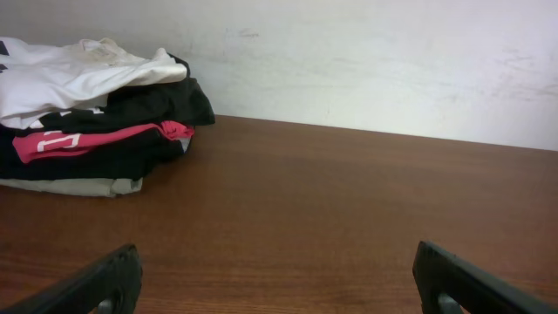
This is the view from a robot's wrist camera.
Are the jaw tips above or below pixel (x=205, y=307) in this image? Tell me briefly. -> The jaw tips appear above pixel (x=205, y=307) in the image.
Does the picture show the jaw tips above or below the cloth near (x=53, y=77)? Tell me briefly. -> The jaw tips appear below the cloth near (x=53, y=77) in the picture.
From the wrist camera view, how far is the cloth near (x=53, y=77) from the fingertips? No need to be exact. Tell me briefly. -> About 15 inches from the cloth near (x=53, y=77).
